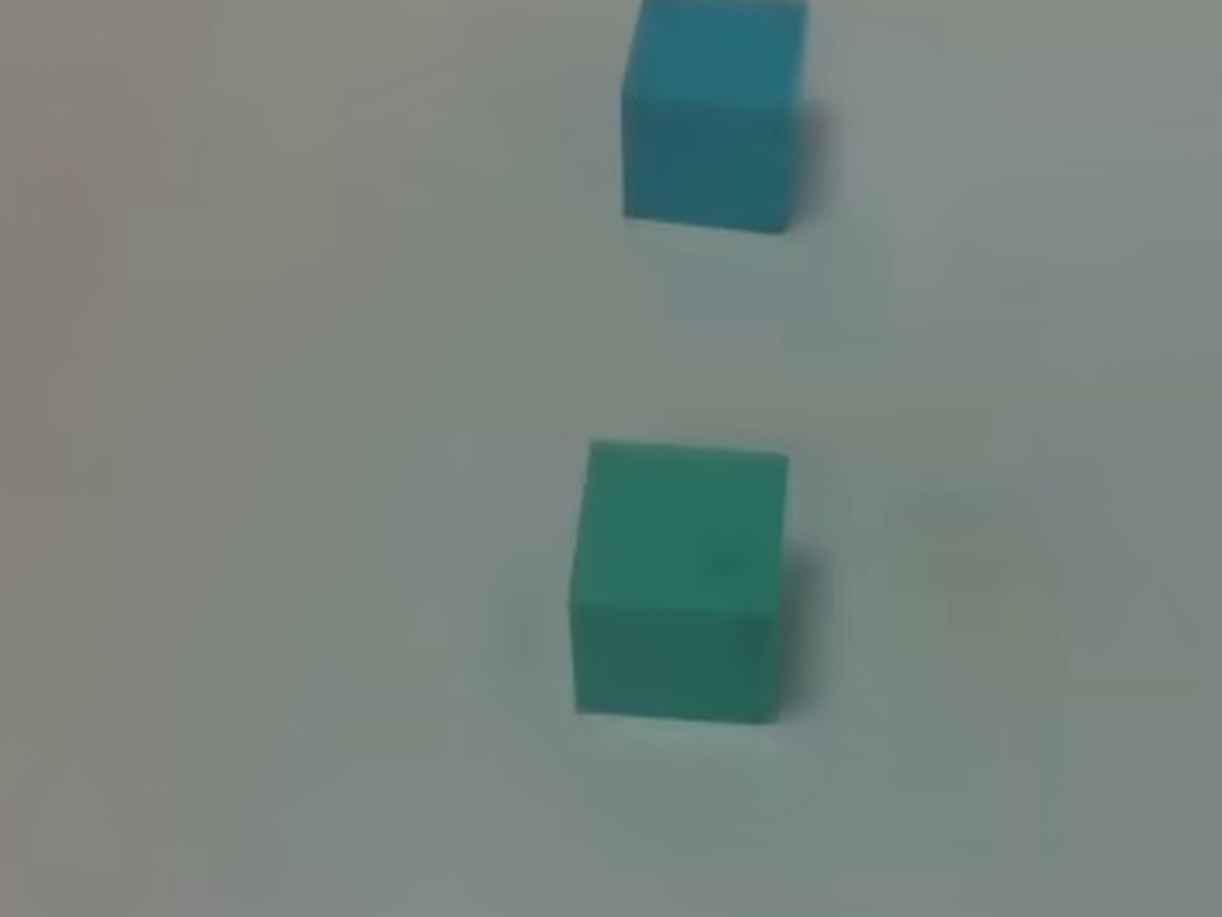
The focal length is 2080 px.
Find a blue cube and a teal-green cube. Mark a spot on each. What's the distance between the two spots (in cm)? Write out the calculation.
Blue cube: pixel (715, 70), depth ≈ 48.7 cm
Teal-green cube: pixel (684, 523), depth ≈ 40.5 cm
Difference across the image ≈ 10.8 cm
Depth difference = 48.7 - 40.5 = 8.2 cm
Total distance = √(difference across the image² + depth difference²) = √(10.8² + 8.2²) = 13.6 cm
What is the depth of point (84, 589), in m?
0.432
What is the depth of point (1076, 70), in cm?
55.8
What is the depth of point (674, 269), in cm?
50.1
